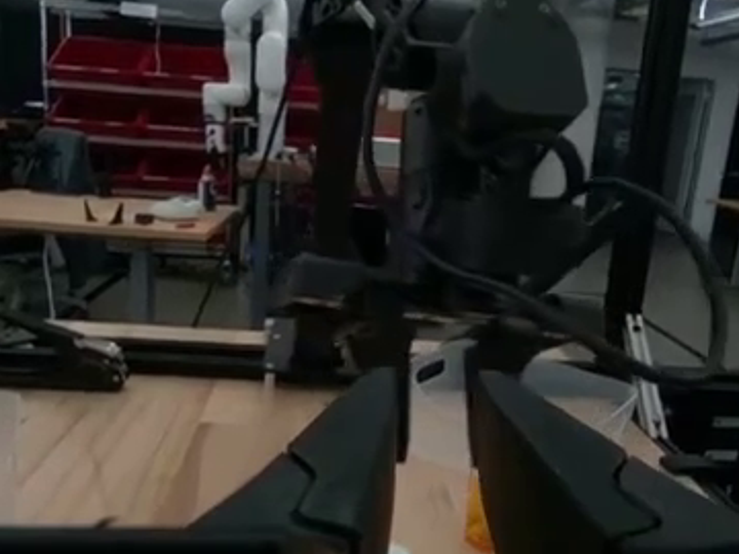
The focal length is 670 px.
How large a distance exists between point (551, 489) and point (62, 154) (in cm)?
326.7

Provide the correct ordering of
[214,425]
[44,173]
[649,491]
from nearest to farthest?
[649,491] → [214,425] → [44,173]

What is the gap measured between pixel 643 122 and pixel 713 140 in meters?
4.87

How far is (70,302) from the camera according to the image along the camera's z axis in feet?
10.59

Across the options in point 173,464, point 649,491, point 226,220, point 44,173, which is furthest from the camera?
point 44,173

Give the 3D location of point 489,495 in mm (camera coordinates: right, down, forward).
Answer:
(17, 31, 94)

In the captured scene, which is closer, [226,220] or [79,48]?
[226,220]

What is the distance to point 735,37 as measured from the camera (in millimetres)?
4894

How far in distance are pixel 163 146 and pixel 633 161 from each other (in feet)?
10.07

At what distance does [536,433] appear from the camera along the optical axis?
0.08 metres

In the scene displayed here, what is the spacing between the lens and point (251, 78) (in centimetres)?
236.0

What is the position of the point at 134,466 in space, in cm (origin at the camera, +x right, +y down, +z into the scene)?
(-19.7, 15.9, 55.6)

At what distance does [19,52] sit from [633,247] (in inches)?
168.66

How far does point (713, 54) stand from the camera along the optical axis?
16.163 feet

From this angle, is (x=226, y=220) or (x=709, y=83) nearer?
(x=226, y=220)

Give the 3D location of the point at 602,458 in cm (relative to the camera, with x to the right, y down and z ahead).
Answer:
(2.6, 2.0, 7.3)

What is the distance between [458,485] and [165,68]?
345.3 cm

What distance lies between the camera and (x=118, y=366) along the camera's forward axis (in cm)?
70.2

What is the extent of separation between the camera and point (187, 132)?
3532mm

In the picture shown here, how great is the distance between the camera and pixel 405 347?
34.4 cm

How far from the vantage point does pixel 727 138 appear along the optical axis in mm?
4983

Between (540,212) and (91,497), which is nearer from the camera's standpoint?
(540,212)

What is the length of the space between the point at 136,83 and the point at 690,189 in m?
4.01
